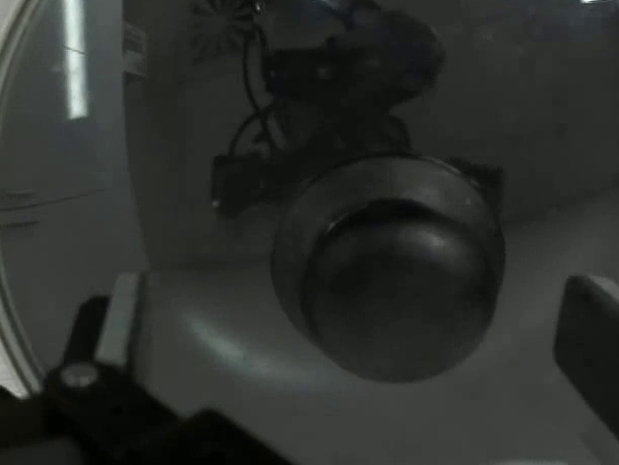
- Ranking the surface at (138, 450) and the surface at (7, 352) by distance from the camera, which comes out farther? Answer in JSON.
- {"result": "surface at (7, 352)"}
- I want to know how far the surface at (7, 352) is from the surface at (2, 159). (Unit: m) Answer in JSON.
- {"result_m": 0.067}
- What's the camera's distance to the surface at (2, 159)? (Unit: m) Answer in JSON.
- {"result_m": 0.231}
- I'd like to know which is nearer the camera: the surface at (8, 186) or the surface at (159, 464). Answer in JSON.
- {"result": "surface at (159, 464)"}
